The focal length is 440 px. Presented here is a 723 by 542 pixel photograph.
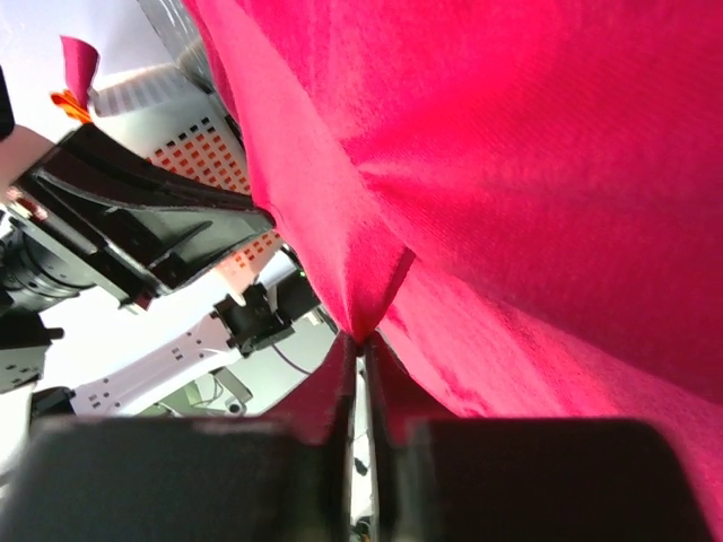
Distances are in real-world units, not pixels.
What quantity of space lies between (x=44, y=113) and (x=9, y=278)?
0.46 m

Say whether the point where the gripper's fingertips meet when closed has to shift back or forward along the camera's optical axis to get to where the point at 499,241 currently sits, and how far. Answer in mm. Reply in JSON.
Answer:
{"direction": "back", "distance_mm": 47}

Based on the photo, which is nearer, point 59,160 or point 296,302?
point 59,160

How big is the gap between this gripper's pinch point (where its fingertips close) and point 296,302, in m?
0.47

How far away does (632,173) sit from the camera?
2.81 inches

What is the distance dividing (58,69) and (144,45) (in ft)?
0.38

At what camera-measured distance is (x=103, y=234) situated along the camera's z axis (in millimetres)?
247

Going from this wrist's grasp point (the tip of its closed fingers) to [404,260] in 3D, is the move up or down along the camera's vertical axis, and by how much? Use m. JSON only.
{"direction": "up", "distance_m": 0.024}

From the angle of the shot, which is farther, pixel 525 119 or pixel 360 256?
pixel 360 256

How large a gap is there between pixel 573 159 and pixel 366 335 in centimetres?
7.5

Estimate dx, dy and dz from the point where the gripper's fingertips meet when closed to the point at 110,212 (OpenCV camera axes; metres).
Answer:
(-0.145, -0.056, 0.103)

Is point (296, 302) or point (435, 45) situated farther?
point (296, 302)

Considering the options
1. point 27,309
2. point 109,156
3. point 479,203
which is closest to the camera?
point 479,203

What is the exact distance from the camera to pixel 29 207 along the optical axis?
228 millimetres

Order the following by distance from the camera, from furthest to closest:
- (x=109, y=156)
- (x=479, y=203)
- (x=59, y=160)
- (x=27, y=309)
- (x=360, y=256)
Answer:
(x=27, y=309), (x=109, y=156), (x=59, y=160), (x=360, y=256), (x=479, y=203)

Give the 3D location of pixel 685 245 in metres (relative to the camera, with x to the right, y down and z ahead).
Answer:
(0.051, -0.005, 0.070)

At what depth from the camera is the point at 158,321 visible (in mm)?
853

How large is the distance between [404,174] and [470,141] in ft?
0.09

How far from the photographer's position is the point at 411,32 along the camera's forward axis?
96mm

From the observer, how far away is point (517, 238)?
3.84 inches

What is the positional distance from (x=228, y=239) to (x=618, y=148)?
0.23m

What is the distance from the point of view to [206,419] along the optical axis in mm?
34

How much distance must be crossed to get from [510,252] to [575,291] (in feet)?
0.06

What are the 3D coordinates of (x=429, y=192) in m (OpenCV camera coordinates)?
(0.016, -0.021, 0.114)

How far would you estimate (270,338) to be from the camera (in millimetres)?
606

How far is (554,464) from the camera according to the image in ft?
0.10

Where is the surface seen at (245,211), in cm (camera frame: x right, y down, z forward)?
(-7.0, -3.7, 25.6)
